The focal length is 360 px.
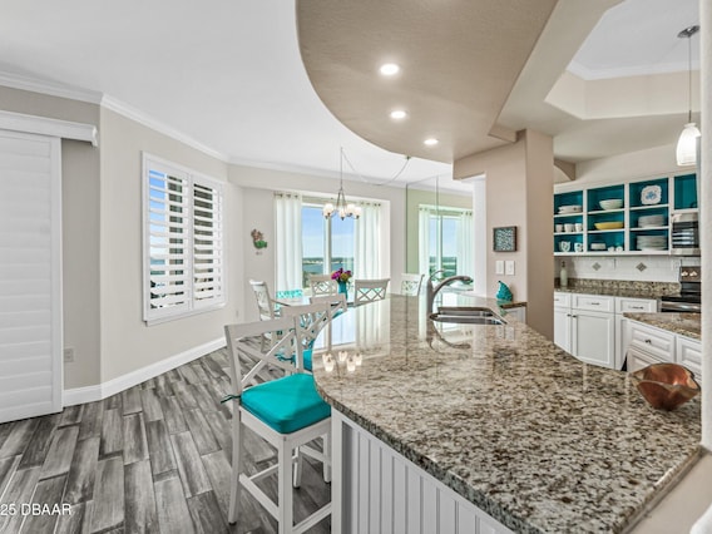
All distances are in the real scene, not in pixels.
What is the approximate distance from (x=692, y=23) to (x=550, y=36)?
3.30 ft

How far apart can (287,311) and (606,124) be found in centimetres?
295

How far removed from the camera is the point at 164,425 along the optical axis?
2.74 m

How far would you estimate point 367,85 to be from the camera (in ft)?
6.77

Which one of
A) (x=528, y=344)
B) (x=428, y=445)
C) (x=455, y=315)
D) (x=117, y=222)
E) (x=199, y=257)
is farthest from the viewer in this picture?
(x=199, y=257)

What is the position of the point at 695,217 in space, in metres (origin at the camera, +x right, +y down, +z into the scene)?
(3.19, -0.46, 3.26)

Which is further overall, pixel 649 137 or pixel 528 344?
pixel 649 137

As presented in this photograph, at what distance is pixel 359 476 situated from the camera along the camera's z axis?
3.21 feet

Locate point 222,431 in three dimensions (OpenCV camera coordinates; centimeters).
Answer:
(-94, 117, 262)

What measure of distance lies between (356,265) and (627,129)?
4398mm

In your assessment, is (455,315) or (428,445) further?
(455,315)

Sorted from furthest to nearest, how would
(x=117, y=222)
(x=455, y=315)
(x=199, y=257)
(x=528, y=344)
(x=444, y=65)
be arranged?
(x=199, y=257) > (x=117, y=222) > (x=455, y=315) > (x=444, y=65) > (x=528, y=344)

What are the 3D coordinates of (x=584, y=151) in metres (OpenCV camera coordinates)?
(2.39, -1.21, 3.67)

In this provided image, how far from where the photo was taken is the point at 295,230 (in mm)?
5931

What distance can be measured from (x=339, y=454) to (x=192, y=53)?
2.69 metres

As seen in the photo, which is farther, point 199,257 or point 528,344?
point 199,257

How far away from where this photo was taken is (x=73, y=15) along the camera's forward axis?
7.06ft

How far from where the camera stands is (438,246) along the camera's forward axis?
693cm

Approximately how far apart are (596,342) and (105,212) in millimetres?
4985

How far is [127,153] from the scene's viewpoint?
3505mm

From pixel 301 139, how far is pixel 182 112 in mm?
1268

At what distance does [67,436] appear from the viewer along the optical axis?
8.54 ft

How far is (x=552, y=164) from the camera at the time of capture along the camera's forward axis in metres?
3.22
